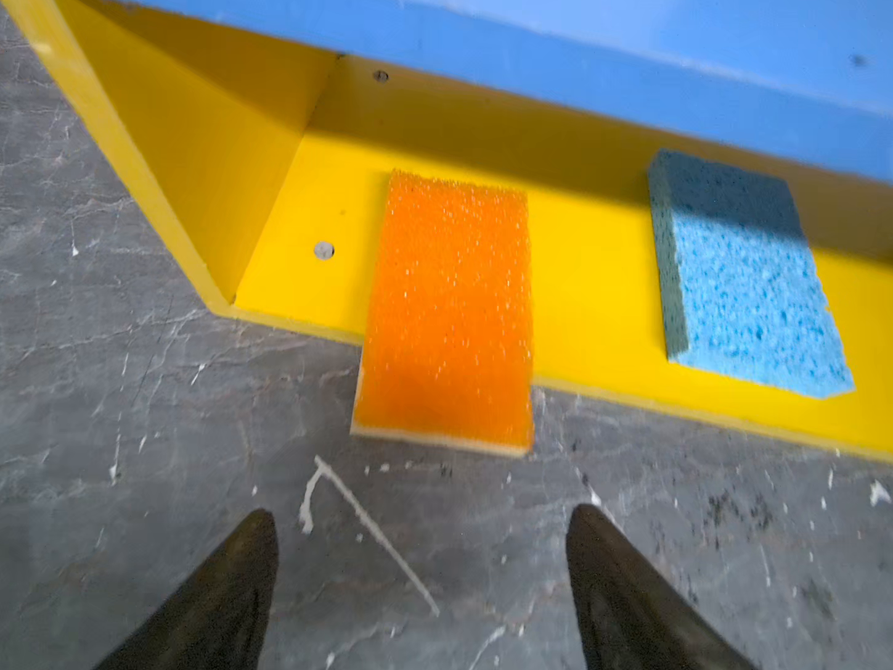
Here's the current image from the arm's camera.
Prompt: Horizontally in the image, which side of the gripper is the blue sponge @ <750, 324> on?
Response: right

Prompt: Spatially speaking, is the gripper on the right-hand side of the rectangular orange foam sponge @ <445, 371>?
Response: No.

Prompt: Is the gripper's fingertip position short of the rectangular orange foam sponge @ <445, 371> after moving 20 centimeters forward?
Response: No.

